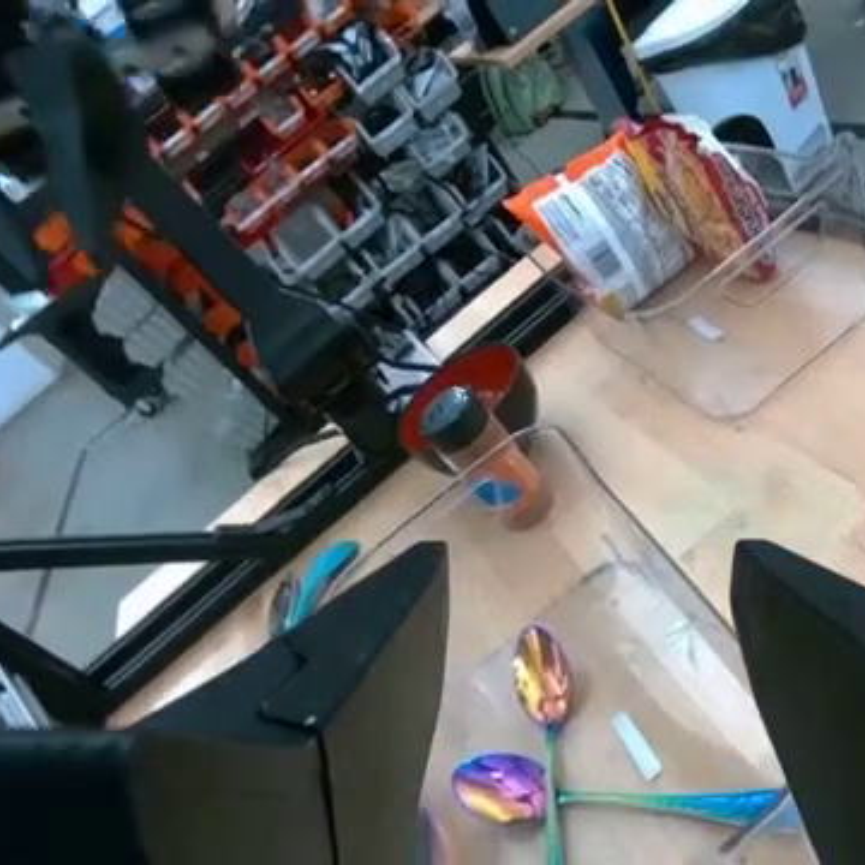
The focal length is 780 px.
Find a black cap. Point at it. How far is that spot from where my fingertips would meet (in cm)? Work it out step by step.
Where the fingertips would meet: pixel (588, 569), depth ≈ 10.9 cm
Black cap: pixel (452, 421), depth ≈ 49.7 cm
Ahead = object depth − fingertip depth = 49.7 − 10.9 = 38.8 cm
Right of the fingertips ≈ -4.9 cm
Down from the fingertips ≈ -2.8 cm
Total distance = √(ahead² + right² + down²) = √(38.8² + (-4.9)² + (-2.8)²) = 39.2 cm
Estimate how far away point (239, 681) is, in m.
0.07
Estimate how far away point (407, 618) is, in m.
0.08
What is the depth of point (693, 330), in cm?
44.6
